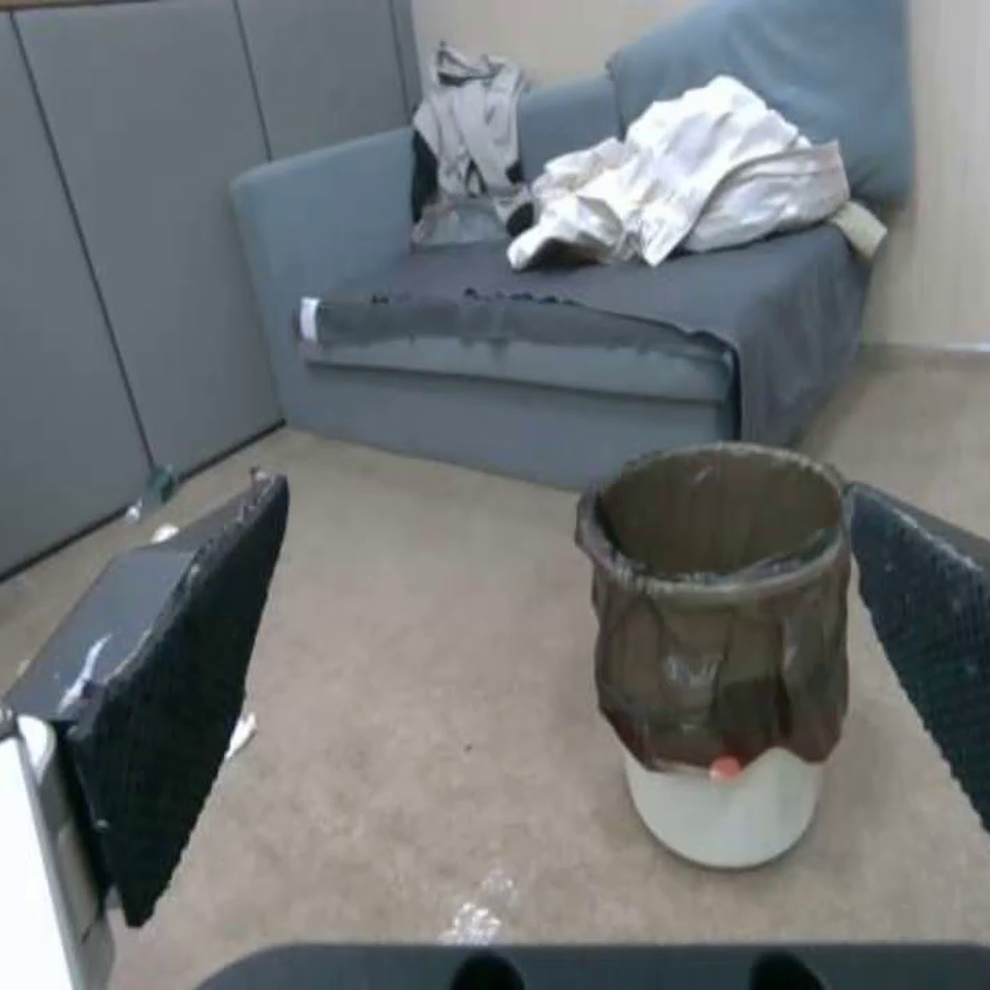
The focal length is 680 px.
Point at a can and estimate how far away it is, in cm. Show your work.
Position in the image: (719, 645)
Opposite edges: (594, 655), (846, 655)
Size in the image = 846 − 594 = 252 px
Physical size ≈ 22.0 cm
Distance from the camera = focal length × physical size / size in the image = 680 × 22.0 / 252 = 59.4 cm
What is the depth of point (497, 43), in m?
1.94
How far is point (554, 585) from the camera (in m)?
1.09
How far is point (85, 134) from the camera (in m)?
1.62
